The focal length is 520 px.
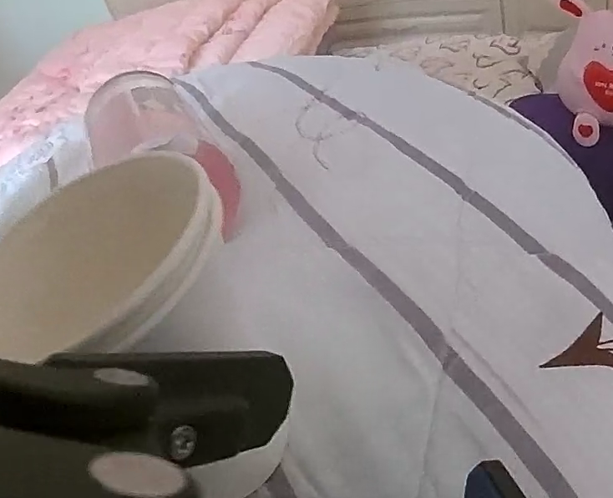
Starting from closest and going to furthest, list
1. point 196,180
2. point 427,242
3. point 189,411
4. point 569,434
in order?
point 189,411 < point 196,180 < point 569,434 < point 427,242

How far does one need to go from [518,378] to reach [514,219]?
77 millimetres

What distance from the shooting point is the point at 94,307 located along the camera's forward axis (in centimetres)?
10.0

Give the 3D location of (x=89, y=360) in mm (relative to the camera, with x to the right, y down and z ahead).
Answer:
(-31, 15, 68)

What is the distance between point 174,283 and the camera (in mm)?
92

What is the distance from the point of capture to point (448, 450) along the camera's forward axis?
0.14 metres

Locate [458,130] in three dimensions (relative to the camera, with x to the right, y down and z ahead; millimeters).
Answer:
(78, -64, 259)

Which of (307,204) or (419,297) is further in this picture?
(307,204)

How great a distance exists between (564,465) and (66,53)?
5.696 ft

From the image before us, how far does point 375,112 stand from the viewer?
0.957 feet

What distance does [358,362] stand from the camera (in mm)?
171

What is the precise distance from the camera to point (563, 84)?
471mm

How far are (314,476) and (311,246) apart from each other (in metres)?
0.10

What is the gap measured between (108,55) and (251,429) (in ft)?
4.43

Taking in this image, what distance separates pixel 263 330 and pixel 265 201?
0.269ft

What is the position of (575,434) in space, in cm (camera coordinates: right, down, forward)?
(8.2, 5.3, 13.2)

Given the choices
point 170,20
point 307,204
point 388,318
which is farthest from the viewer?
point 170,20

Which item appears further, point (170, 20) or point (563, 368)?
point (170, 20)

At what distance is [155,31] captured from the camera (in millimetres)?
1261

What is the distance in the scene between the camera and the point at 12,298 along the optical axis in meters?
0.11

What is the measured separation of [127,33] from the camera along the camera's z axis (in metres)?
1.35

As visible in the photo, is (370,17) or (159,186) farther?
(370,17)

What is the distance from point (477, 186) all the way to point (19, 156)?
413mm
